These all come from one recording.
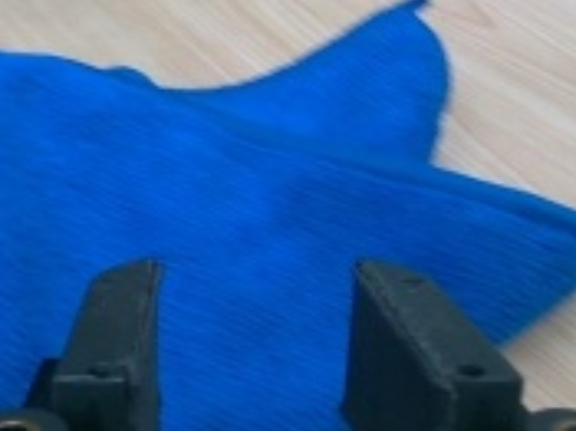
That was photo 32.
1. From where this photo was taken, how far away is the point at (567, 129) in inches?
9.8 in
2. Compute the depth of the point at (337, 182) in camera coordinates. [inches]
6.8 in
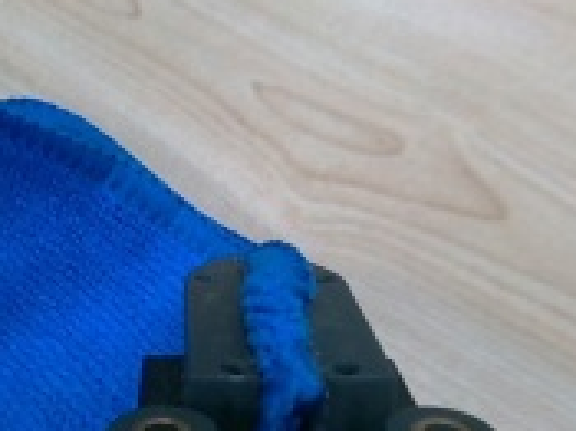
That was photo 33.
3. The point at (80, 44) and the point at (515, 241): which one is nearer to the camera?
the point at (515, 241)
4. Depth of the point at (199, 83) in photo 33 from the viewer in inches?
6.6 in
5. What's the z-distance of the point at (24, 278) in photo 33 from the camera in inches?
4.2 in
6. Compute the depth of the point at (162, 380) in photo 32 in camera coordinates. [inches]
5.8 in
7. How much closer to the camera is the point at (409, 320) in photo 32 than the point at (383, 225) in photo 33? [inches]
2.4 in
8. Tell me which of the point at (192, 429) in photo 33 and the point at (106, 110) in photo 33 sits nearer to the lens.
the point at (192, 429) in photo 33
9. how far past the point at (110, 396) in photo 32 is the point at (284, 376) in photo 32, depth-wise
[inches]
3.4 in
